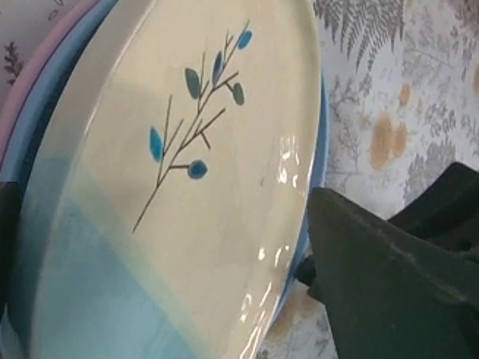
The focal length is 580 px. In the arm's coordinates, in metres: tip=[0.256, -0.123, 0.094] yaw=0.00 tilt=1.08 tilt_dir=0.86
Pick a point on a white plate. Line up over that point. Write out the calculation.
White plate: at (161, 214)
Where the gripper would land: (107, 185)
Offset right in the picture ≈ 0.030 m
Offset up in the picture ≈ -0.016 m
Picture right, in the arm's axes = (cos(yaw), sin(yaw)) = (cos(0.00), sin(0.00)) = (1.000, 0.000)
Picture up, in the arm's axes = (-sin(yaw), cos(yaw)) = (0.000, 1.000)
Move = offset right · picture right + offset up · picture up = 0.030 · (1.000, 0.000) + (-0.016) · (0.000, 1.000) = (0.030, -0.016) m
Target = tip + move = (0.256, -0.123) + (0.030, -0.016) = (0.286, -0.139) m
Length of the move = √(0.030² + (-0.016)²) = 0.034 m
Lined up before moving (within 0.02 m)? 0.034 ≥ 0.02, so no
